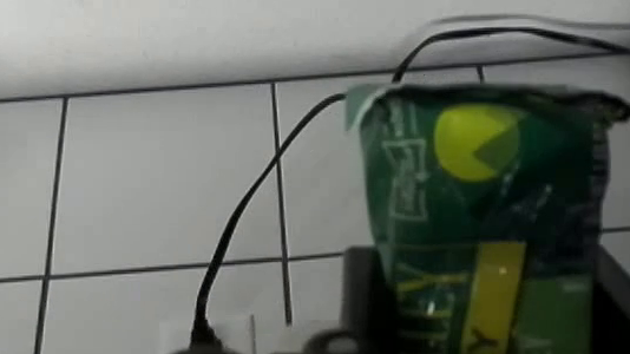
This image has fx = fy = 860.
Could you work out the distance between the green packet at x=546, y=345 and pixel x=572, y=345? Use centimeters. 0.4
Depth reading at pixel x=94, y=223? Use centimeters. 76.0
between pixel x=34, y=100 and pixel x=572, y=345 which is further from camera pixel x=34, y=100
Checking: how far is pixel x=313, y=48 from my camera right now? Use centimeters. 82.2
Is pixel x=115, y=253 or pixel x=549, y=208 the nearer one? pixel x=549, y=208
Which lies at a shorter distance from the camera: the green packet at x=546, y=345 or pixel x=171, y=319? green packet at x=546, y=345
